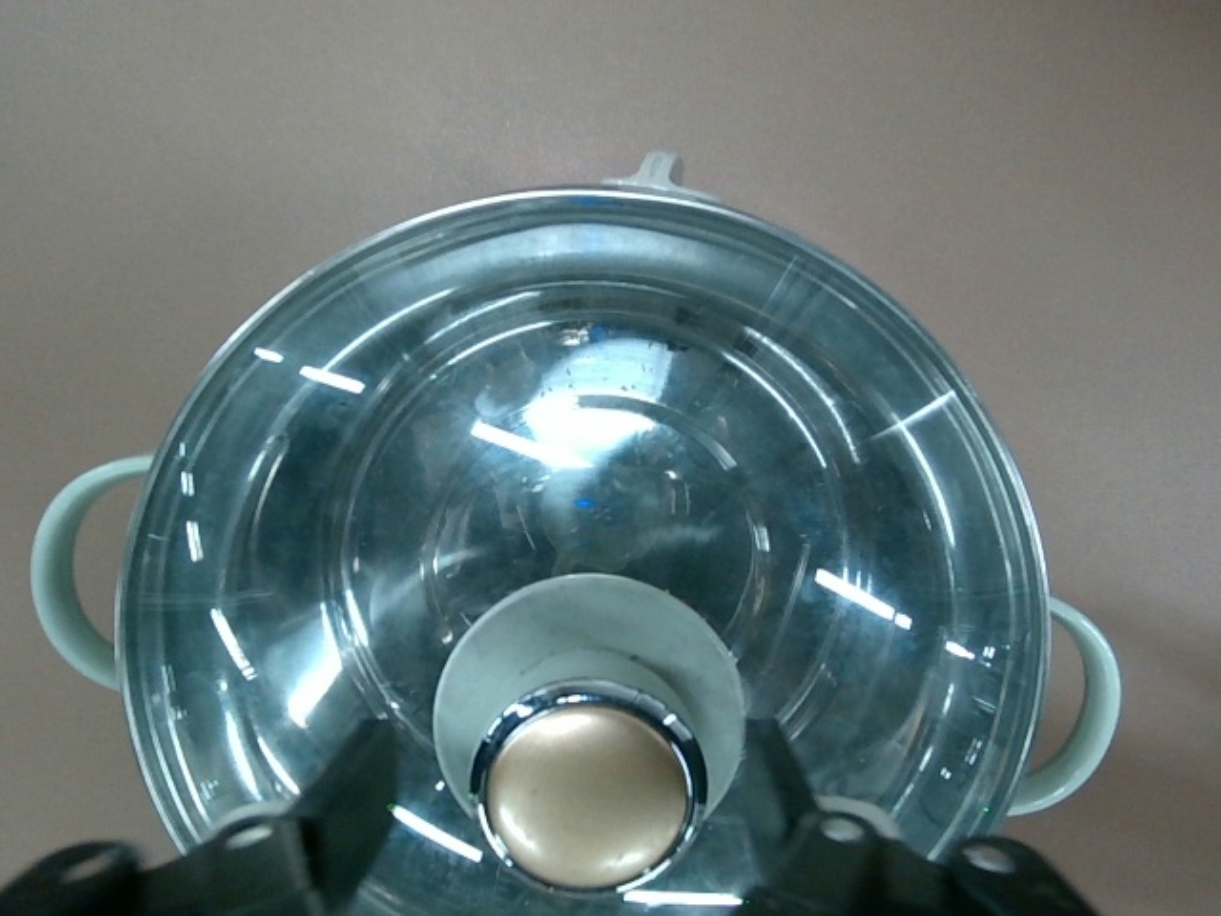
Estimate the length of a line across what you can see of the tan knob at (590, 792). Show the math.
Physical size ≈ 4.0 cm
Edge pixels: (479, 792), (691, 792)
Size in pixels = 691 - 479 = 212 px
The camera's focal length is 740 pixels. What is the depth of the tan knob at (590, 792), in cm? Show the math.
Depth = focal length × physical size / size in pixels = 740 × 4.0 / 212 = 14.0 cm
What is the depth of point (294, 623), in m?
0.22
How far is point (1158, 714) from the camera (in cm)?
34.4
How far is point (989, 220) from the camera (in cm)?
30.9
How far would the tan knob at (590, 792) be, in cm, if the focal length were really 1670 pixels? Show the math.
Depth = focal length × physical size / size in pixels = 1670 × 4.0 / 212 = 31.5 cm
